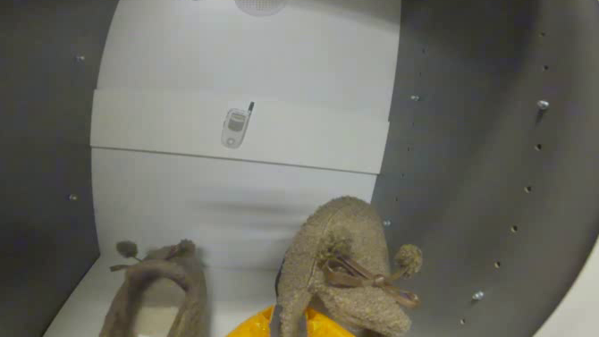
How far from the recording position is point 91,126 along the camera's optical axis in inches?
10.46

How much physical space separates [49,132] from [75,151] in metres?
0.058

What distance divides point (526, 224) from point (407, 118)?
196 mm

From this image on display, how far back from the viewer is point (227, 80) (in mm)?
303

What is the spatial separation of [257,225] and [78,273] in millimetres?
226

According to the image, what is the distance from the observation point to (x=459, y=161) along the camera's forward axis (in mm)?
223

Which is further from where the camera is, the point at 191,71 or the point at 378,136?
the point at 378,136

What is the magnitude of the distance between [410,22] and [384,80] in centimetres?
9.6

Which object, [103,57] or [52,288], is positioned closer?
[52,288]

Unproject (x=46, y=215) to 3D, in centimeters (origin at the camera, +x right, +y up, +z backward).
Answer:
(-22.0, -4.1, -18.2)

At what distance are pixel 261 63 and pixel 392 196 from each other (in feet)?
0.739

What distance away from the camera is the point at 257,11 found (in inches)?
11.56

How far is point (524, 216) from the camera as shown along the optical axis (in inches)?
5.85

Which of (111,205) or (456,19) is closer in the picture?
(456,19)

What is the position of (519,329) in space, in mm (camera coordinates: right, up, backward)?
(145, -114, -120)

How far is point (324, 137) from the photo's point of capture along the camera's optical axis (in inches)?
13.34

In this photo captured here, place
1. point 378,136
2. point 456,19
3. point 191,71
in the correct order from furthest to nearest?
point 378,136
point 191,71
point 456,19

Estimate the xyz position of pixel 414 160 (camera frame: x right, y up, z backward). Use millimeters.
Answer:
(120, 11, -290)

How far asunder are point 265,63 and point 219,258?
0.274 metres

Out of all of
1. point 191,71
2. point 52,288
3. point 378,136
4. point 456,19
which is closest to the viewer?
point 52,288

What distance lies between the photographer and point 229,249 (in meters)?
0.343

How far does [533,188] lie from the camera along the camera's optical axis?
14.5 centimetres

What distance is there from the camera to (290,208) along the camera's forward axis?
0.349 m
